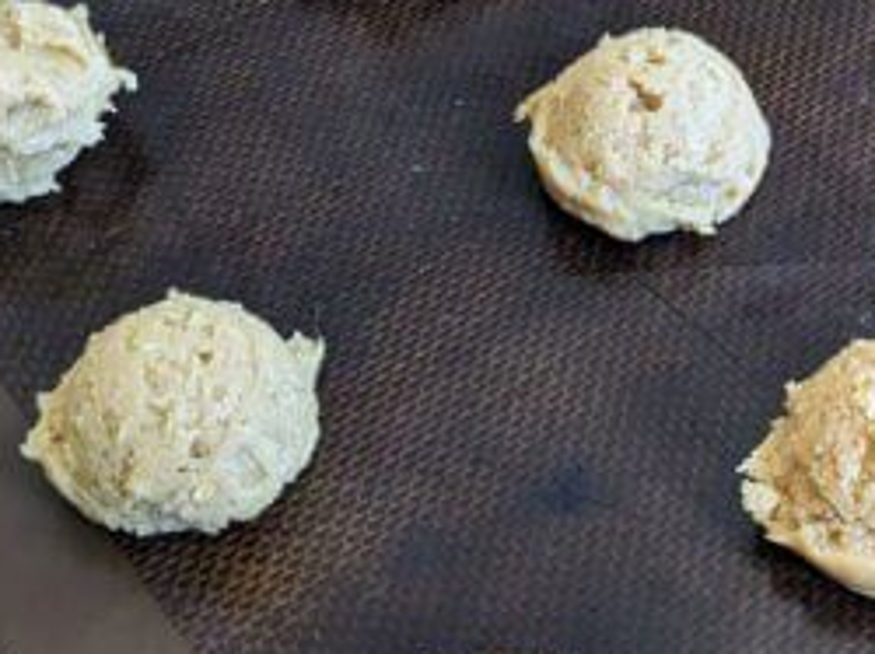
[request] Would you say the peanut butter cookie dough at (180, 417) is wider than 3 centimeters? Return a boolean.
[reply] true
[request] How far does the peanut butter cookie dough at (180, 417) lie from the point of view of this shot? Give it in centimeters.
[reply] The depth is 34.4 centimeters.
